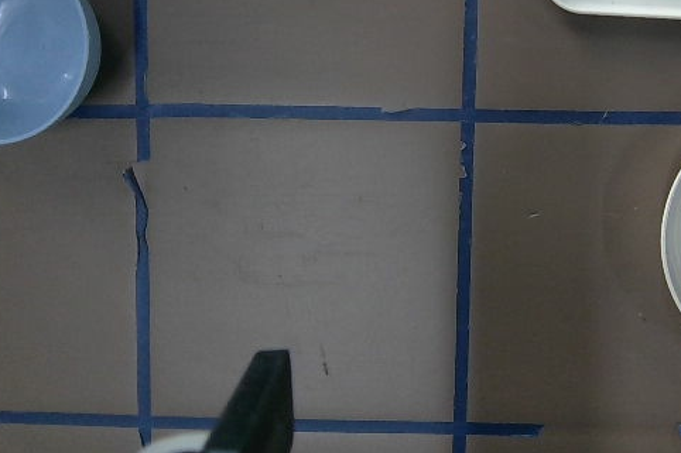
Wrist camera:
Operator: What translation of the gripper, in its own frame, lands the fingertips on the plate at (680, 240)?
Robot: 16.3 centimetres to the right / 5.7 centimetres down / 31.0 centimetres forward.
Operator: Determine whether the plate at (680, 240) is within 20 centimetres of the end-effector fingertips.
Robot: Nope.
